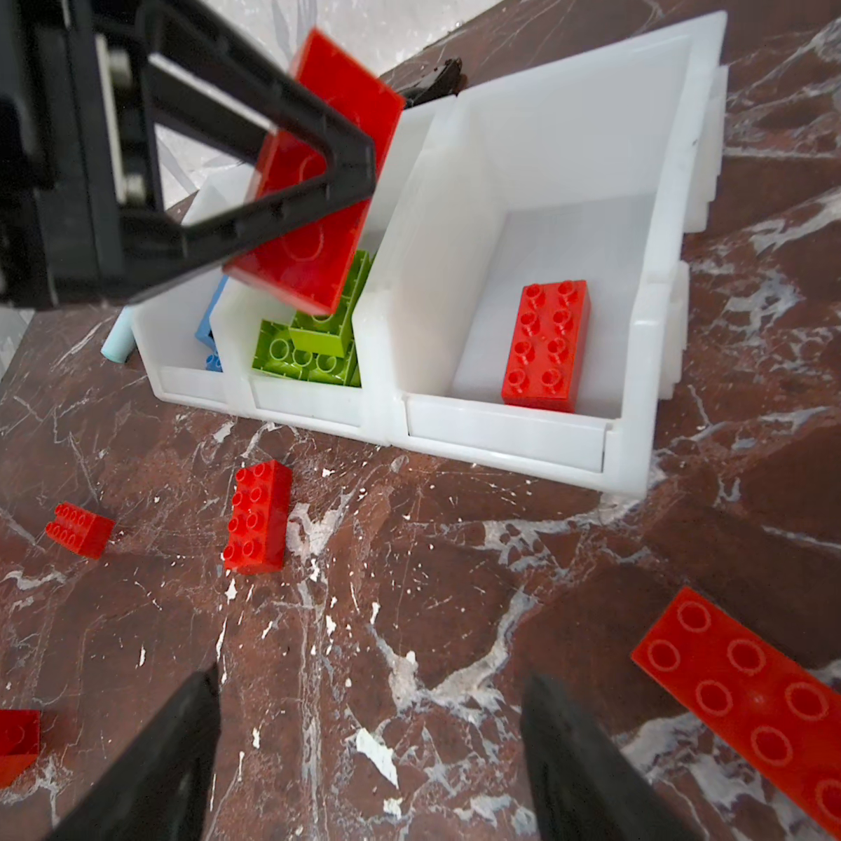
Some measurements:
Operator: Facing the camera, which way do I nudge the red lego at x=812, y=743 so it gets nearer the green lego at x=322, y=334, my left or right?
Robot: right
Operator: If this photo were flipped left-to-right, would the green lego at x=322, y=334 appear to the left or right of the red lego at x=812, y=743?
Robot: right
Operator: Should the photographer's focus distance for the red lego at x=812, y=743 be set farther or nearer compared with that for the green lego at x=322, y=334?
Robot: nearer
